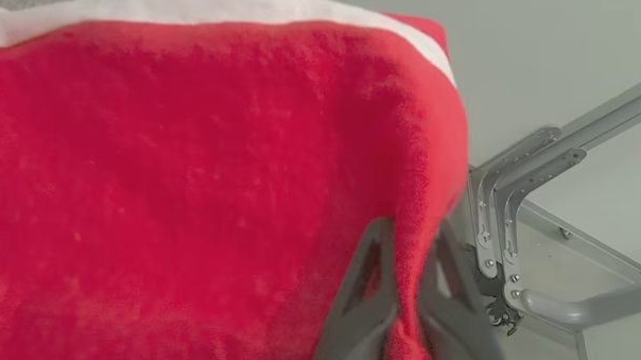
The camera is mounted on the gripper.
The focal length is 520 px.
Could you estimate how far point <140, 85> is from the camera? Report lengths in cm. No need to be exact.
The camera is 13 cm from point <140, 85>.

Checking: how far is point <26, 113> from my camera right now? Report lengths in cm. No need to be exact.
I'd say 14 cm.

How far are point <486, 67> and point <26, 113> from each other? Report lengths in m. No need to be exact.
It's about 0.69 m.

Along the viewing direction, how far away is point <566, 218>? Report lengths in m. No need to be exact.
Approximately 1.03 m.

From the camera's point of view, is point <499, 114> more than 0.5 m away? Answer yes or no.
Yes.

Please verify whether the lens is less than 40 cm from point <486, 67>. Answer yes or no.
No.

